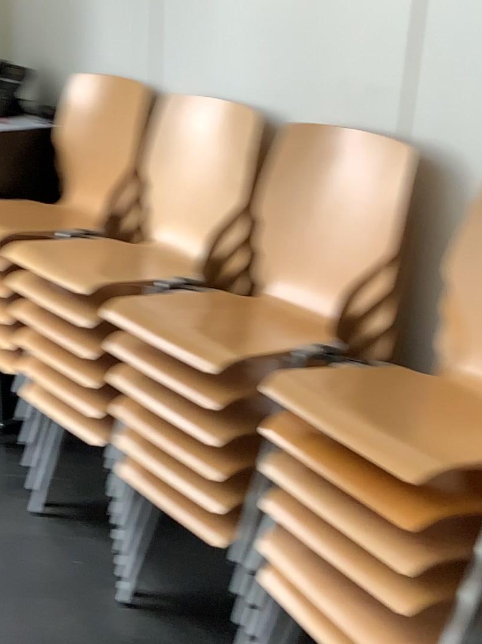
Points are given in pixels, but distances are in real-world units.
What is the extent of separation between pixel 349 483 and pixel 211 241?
1019 mm

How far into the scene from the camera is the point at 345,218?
212 centimetres

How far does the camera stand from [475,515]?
1.59 meters

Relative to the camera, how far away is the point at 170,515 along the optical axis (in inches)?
83.6

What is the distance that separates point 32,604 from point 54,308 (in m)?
0.77

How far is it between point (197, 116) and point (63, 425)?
0.90m

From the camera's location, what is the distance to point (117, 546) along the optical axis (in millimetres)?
2440

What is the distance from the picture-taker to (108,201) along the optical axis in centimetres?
281

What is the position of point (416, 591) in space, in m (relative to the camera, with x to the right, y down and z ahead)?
(0.31, 0.47, 1.66)

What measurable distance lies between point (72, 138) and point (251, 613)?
159 centimetres

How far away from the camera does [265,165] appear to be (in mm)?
2417

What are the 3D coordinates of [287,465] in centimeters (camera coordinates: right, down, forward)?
(9, 27, 181)

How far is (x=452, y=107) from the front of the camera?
2.01 metres

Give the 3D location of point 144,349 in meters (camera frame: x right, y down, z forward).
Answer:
(-0.21, 0.06, 2.09)

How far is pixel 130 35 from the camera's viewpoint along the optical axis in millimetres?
2906

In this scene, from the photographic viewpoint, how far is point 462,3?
6.40 ft
